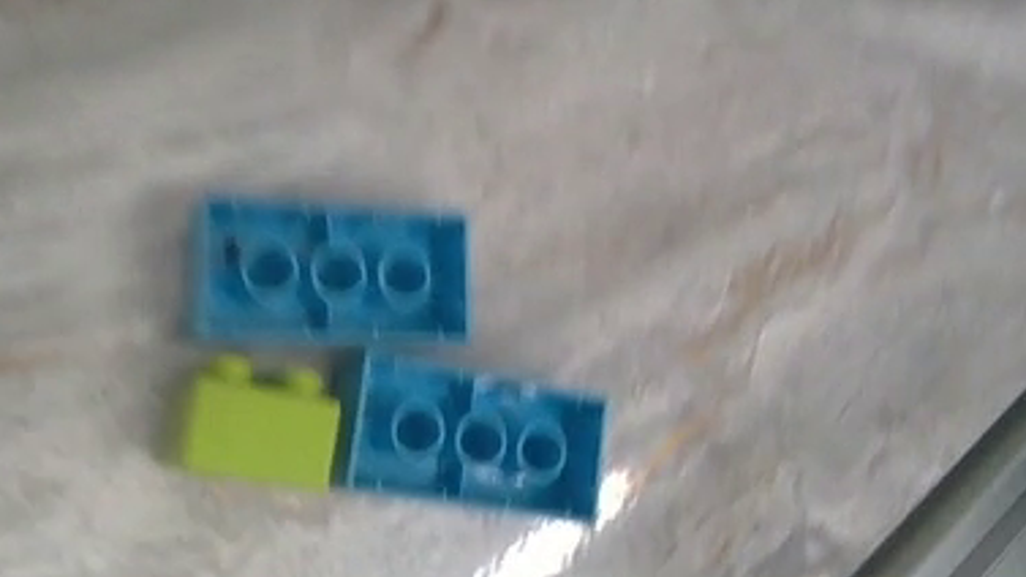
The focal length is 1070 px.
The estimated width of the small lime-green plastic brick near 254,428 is 20 mm.
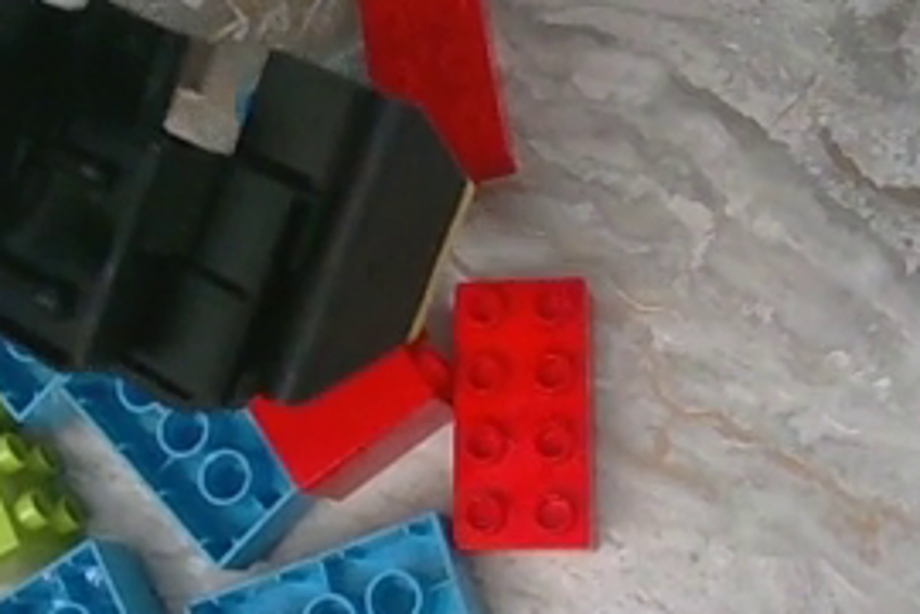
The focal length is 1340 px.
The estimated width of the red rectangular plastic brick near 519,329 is 32 mm.
